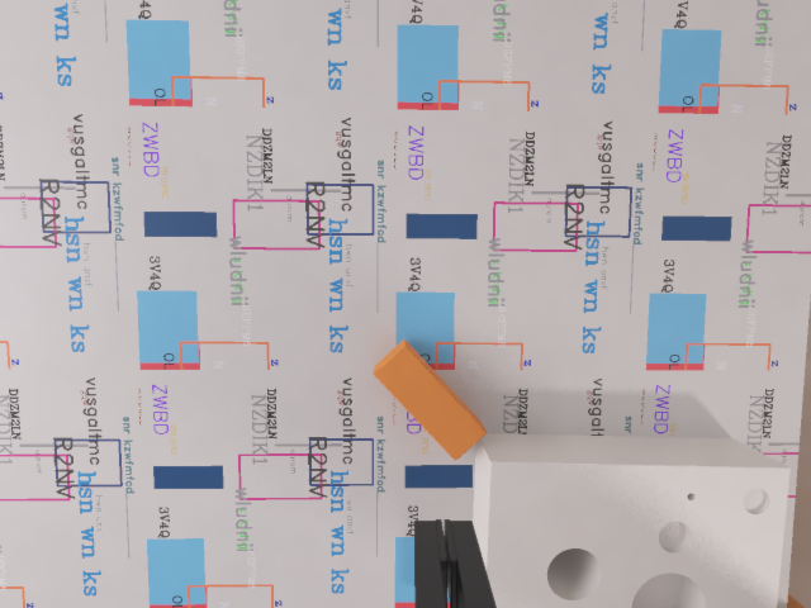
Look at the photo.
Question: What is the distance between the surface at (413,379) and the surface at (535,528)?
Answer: 13.1 centimetres

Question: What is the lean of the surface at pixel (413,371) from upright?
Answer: 90°

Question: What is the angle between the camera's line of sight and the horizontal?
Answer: 86°

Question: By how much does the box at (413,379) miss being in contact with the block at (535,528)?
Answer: 0.6 centimetres

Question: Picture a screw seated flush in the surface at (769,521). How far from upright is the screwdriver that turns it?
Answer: 0°

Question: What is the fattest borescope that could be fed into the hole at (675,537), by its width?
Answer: 2.3 centimetres

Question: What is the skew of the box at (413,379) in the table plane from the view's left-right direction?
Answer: 47°

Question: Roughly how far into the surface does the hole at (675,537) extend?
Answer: 0.6 centimetres

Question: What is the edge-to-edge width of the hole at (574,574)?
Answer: 3.8 centimetres

